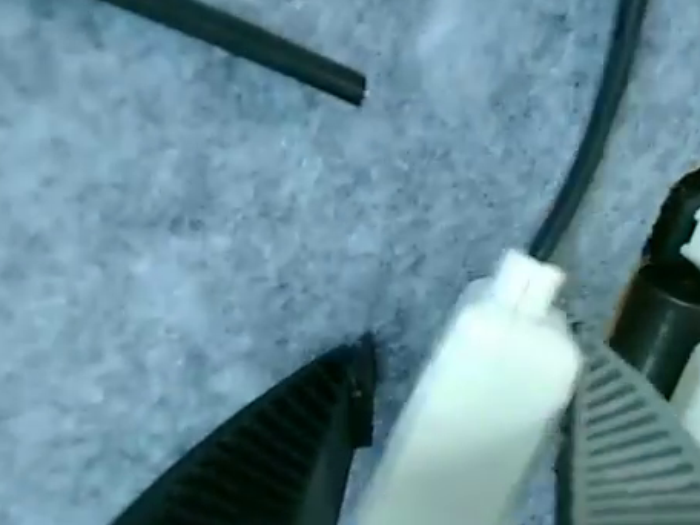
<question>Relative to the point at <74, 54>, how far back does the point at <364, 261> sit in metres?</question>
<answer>0.027</answer>
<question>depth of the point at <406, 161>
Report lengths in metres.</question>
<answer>0.101</answer>
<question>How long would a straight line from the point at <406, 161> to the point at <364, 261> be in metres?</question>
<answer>0.017</answer>
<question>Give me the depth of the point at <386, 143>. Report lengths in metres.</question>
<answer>0.098</answer>
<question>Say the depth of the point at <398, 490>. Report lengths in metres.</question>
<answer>0.103</answer>
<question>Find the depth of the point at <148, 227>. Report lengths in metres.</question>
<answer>0.092</answer>
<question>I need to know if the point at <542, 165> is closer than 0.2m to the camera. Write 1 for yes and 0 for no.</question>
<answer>1</answer>
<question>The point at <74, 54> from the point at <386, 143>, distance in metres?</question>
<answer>0.040</answer>
